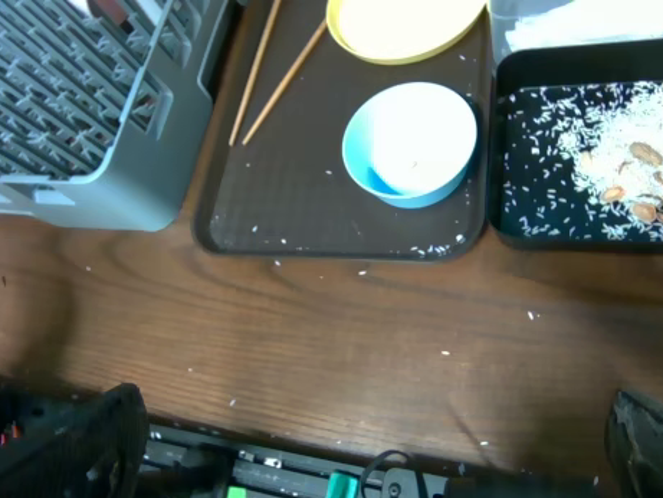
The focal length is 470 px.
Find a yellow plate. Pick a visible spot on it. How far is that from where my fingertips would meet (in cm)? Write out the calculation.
Where the fingertips would meet: pixel (368, 428), depth ≈ 9.5 cm
Yellow plate: pixel (391, 30), depth ≈ 51.5 cm
Ahead = object depth − fingertip depth = 51.5 − 9.5 = 42.0 cm
Right of the fingertips ≈ 2.5 cm
Down from the fingertips ≈ -28.5 cm
Total distance = √(ahead² + right² + down²) = √(42.0² + 2.5² + (-28.5)²) = 50.8 cm
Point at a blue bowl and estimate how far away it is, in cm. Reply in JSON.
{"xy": [413, 123], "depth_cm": 44.6}
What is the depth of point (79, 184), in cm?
43.4
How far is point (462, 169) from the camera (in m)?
0.405
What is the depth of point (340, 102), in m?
0.504
